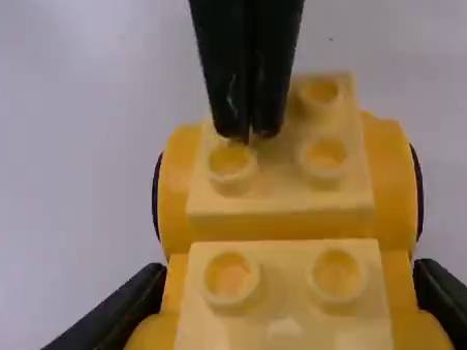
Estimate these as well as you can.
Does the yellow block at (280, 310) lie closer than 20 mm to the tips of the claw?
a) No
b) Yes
a
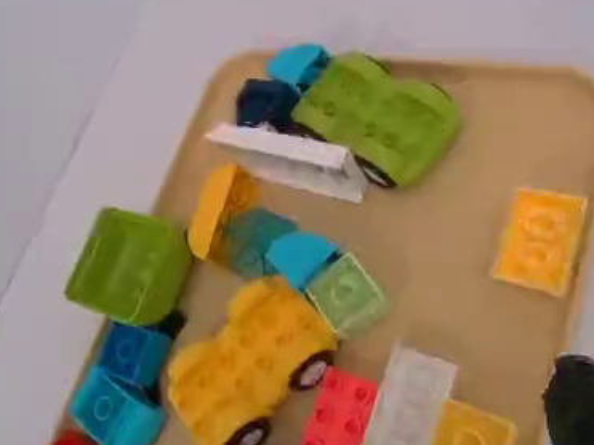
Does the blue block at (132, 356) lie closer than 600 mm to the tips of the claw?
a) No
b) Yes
b
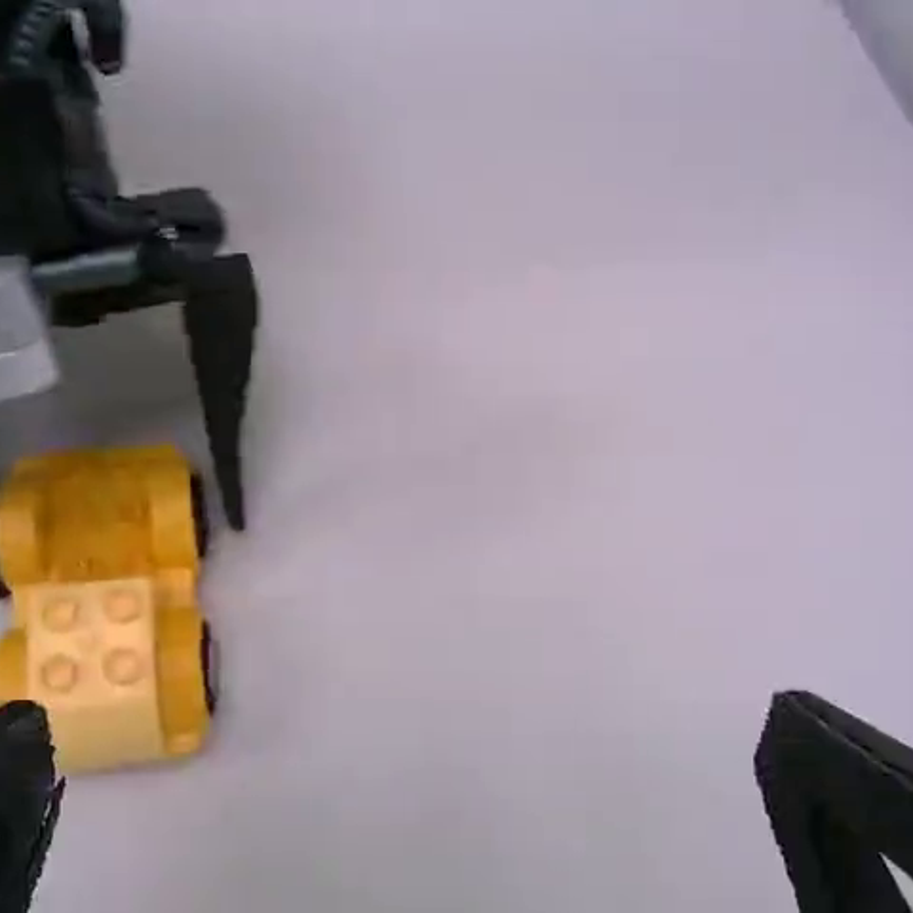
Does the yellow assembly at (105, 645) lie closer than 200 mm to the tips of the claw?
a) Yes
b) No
a
